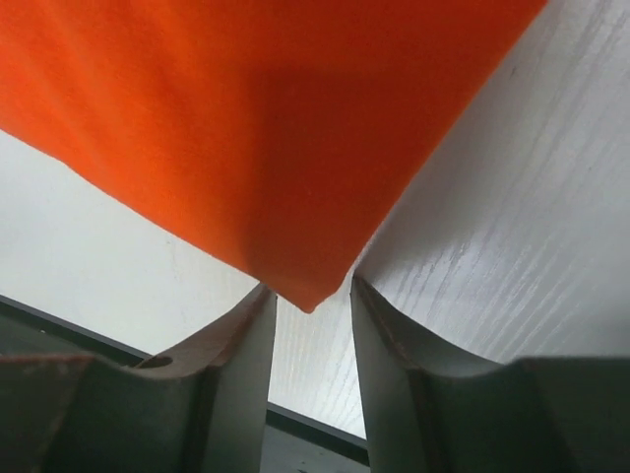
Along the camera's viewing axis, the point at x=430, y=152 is 10.5 cm out.
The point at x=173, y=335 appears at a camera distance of 24.3 cm.
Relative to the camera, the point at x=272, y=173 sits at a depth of 12.0 cm.
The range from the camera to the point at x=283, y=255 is 14.0 cm.
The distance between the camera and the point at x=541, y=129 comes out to 9.9 cm.
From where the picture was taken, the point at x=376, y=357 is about 8.9 cm away.
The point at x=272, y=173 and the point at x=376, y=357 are 6.4 cm apart.
